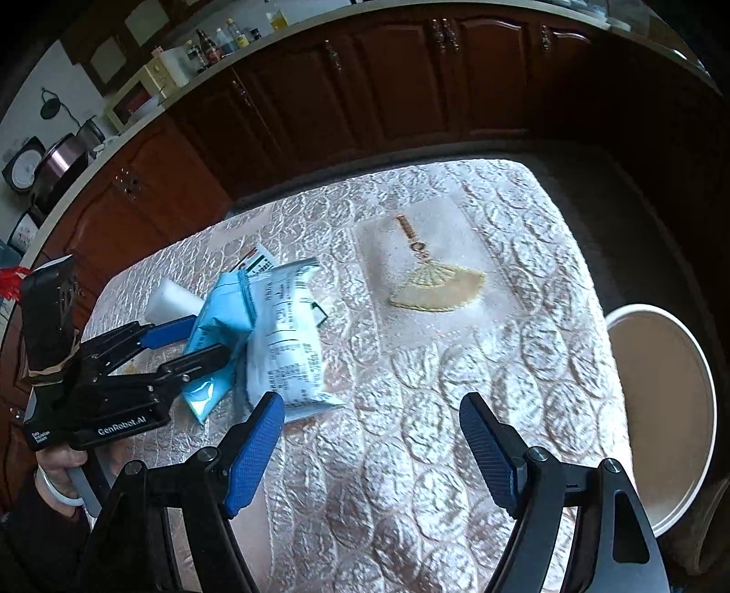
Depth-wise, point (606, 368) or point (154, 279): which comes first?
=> point (606, 368)
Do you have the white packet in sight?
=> Yes.
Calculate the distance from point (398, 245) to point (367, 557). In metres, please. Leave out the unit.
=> 0.224
